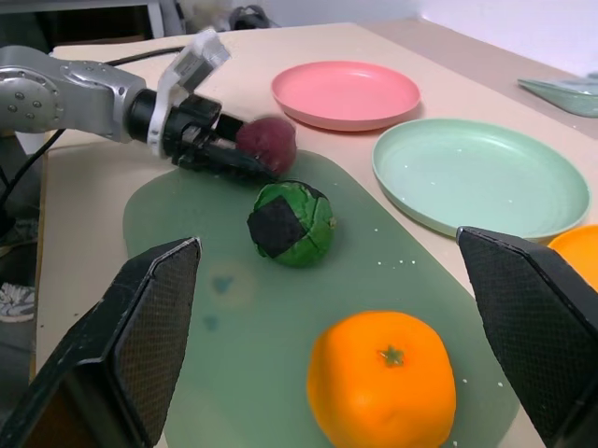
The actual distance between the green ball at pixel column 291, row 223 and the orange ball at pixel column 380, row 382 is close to 11.6 centimeters.
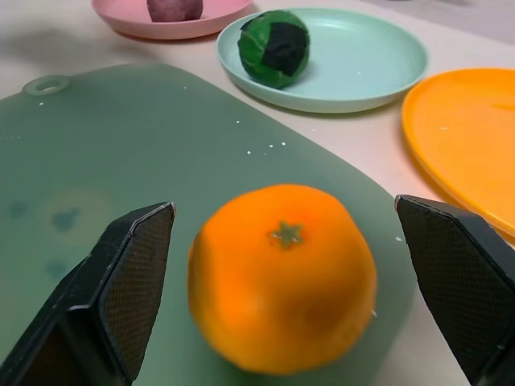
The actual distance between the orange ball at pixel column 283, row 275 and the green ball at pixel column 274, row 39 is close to 21.2 centimeters.
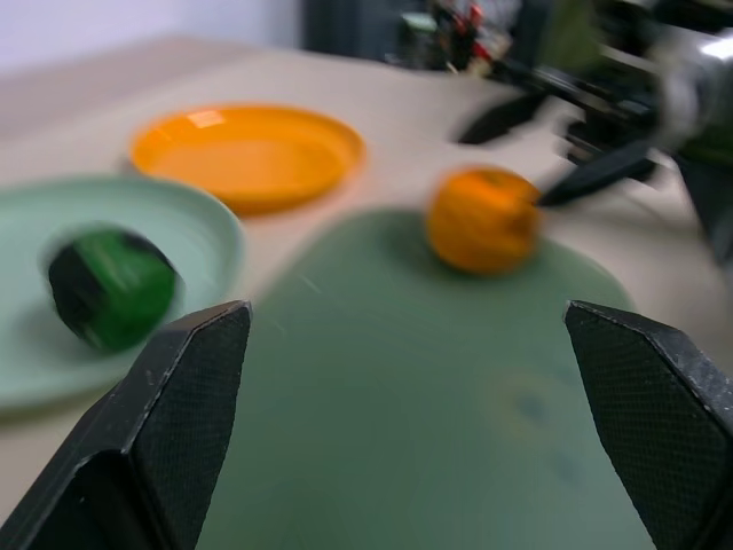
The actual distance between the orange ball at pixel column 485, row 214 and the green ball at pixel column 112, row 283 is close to 19.1 centimeters.
